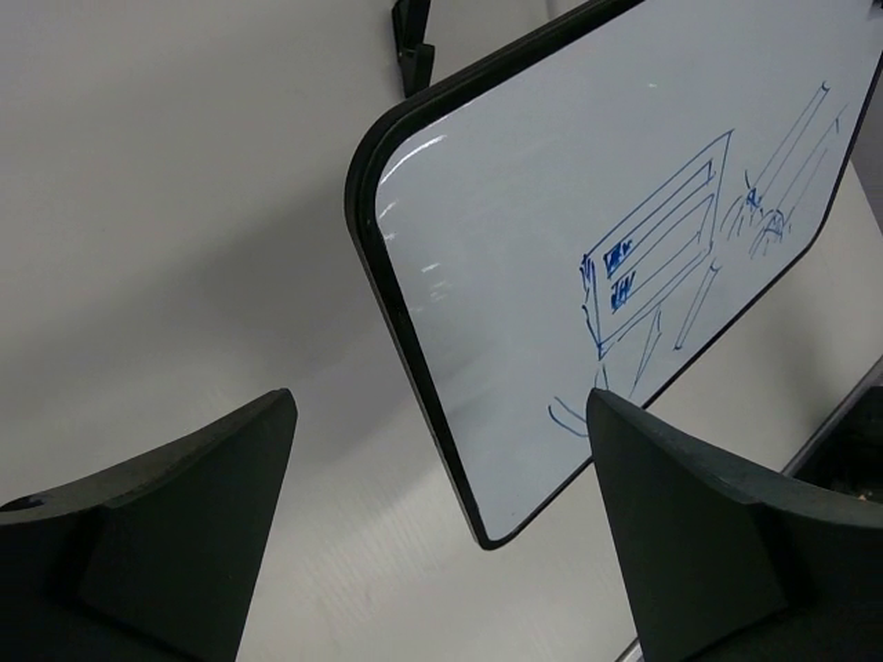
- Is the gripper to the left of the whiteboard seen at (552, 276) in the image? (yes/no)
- yes
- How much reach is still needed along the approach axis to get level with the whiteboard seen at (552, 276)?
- about 2.1 in
